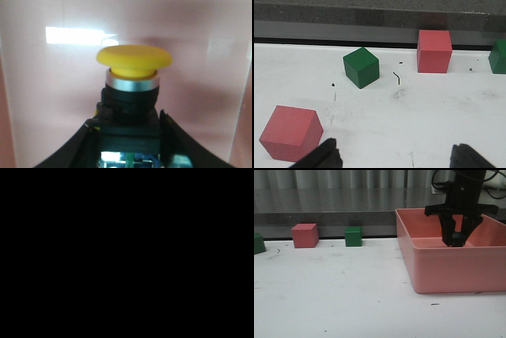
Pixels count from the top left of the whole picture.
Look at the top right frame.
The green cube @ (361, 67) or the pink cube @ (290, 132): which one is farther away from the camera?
the green cube
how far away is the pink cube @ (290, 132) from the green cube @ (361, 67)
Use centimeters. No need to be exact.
16 centimeters
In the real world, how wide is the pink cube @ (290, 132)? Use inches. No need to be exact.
3 inches
